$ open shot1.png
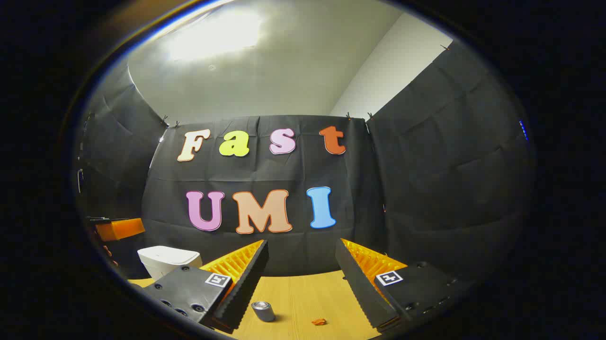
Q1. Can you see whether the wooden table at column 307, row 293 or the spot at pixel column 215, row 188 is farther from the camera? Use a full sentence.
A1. Between the wooden table at column 307, row 293 and the spot at pixel column 215, row 188, the greater distance from the camera belongs to the spot at pixel column 215, row 188.

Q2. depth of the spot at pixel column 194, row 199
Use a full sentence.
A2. From the lens, the spot at pixel column 194, row 199 is about 86 centimeters away.

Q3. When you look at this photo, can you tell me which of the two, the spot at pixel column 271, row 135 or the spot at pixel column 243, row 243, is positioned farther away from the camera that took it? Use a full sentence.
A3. Between the spot at pixel column 271, row 135 and the spot at pixel column 243, row 243, the object deeper in the scene is the spot at pixel column 271, row 135.

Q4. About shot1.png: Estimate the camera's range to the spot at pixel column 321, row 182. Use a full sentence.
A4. The depth of the spot at pixel column 321, row 182 is 102 centimeters.

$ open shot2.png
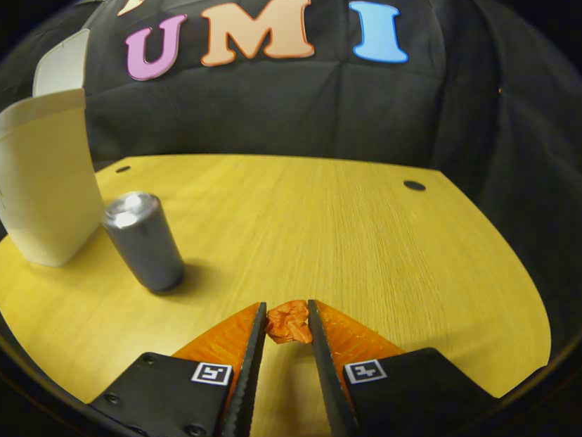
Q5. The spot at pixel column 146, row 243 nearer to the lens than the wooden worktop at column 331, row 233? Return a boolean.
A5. True

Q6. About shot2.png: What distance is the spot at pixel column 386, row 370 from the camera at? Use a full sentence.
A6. From the lens, the spot at pixel column 386, row 370 is about 6 centimeters away.

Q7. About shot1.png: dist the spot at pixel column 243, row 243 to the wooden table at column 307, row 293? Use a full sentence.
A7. Between the spot at pixel column 243, row 243 and the wooden table at column 307, row 293, the distance is 49 centimeters.

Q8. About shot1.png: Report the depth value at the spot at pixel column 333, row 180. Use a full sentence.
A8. Seen from the camera, the spot at pixel column 333, row 180 lies at a depth of 104 centimeters.

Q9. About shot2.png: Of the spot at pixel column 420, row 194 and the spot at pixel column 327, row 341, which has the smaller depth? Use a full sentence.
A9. The nearer to the camera, of the spot at pixel column 420, row 194 and the spot at pixel column 327, row 341, is the spot at pixel column 327, row 341.

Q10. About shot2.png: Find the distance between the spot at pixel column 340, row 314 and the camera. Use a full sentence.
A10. The spot at pixel column 340, row 314 lies at roughly 12 centimeters from the camera.

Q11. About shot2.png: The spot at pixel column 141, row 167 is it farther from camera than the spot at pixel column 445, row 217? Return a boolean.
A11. True

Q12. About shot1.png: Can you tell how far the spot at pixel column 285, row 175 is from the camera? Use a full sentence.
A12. The depth of the spot at pixel column 285, row 175 is 101 centimeters.

